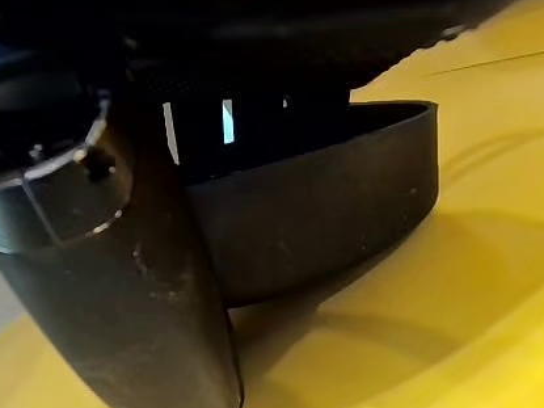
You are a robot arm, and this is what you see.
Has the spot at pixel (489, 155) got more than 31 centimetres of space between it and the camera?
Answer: no
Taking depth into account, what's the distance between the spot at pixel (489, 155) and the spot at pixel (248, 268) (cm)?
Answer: approximately 10.3 centimetres
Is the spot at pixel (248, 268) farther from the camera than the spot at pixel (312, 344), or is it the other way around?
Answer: the spot at pixel (312, 344)
